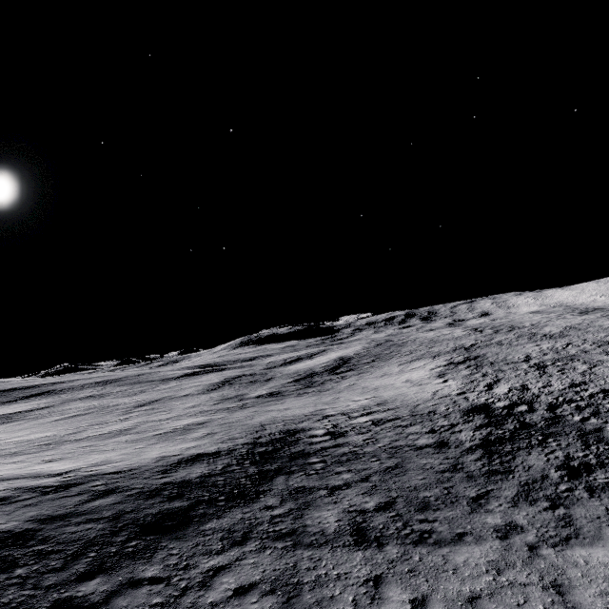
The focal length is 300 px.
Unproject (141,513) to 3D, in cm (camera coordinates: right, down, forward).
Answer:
(-586, 750, 1094)

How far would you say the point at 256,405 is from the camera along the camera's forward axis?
28.9 metres

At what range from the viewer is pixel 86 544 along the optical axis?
361 inches

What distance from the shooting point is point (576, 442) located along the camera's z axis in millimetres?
14320

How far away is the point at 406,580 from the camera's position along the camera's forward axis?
7.59 meters

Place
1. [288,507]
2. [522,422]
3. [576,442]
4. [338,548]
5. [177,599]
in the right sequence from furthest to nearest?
[522,422] > [576,442] > [288,507] > [338,548] > [177,599]

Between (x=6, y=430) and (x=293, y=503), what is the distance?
3547 centimetres

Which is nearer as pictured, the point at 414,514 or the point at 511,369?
the point at 414,514

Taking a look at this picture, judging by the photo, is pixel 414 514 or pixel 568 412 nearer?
pixel 414 514

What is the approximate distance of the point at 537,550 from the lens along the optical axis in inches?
332

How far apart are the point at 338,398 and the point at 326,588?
71.4ft

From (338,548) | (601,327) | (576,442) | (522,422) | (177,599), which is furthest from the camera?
(601,327)

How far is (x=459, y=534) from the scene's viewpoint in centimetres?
923

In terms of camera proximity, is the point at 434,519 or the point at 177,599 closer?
the point at 177,599

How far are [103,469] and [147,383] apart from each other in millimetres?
51599

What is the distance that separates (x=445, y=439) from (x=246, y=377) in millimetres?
39345

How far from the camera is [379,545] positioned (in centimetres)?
894

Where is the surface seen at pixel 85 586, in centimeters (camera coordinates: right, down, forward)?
(-544, 700, 755)

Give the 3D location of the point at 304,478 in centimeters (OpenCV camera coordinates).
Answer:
(-2, 761, 1334)

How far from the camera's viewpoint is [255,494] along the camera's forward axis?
12.2 metres

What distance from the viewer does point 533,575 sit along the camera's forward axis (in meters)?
7.58

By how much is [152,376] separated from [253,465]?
213 ft

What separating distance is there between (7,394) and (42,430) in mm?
54577
